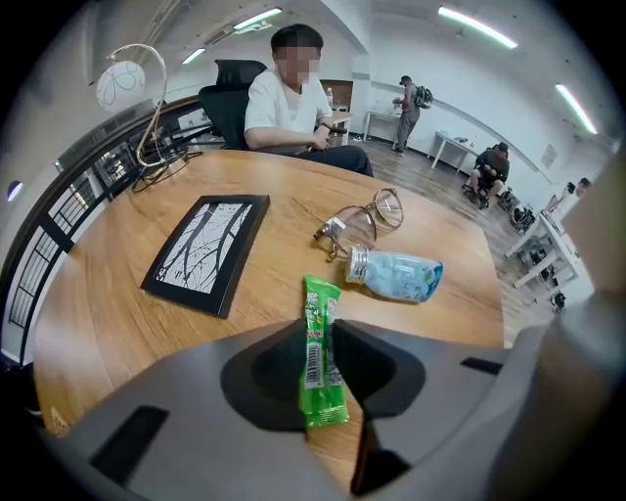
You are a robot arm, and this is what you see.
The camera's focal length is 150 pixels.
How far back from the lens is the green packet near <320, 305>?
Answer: ~11.3 centimeters
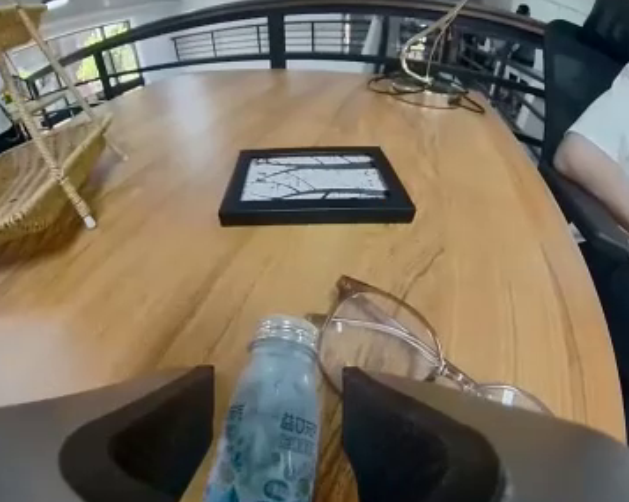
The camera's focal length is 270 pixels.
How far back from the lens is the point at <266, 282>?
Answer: ~16.8 centimeters
